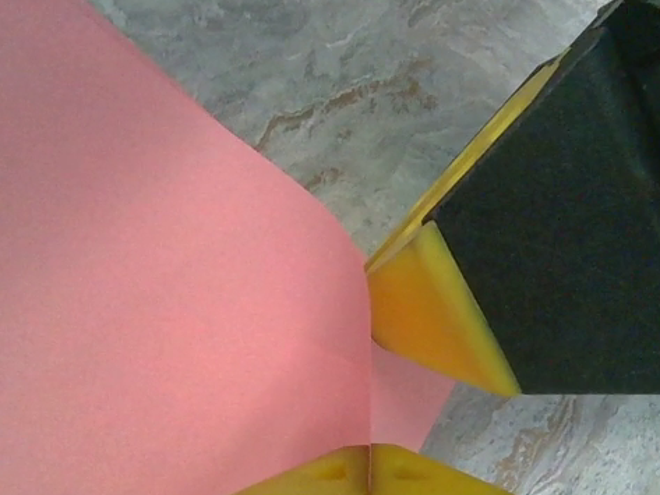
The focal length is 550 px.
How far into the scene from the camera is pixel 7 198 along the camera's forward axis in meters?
0.106

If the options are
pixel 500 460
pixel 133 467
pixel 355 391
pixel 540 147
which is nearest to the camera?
pixel 540 147

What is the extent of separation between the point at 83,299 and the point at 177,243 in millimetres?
22

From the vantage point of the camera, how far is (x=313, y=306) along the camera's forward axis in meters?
0.133

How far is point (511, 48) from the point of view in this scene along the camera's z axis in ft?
0.565

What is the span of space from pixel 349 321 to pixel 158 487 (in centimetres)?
5.7

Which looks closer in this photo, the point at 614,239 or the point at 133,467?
the point at 614,239

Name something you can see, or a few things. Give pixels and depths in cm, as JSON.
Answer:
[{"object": "sheet", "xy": [115, 285], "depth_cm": 11.4}]

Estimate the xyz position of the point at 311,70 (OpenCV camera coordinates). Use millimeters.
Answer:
(-4, -44, 139)

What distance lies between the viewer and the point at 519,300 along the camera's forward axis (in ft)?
0.288

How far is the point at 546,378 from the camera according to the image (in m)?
0.090

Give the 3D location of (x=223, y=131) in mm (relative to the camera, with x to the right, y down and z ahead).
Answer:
(-24, -26, 127)

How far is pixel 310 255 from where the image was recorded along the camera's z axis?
0.134 meters

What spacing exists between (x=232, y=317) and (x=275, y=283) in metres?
0.013

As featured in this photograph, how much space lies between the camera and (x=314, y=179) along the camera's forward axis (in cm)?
13.7

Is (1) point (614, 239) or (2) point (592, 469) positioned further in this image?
(2) point (592, 469)

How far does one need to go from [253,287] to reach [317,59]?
60mm

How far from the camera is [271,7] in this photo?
0.443 ft
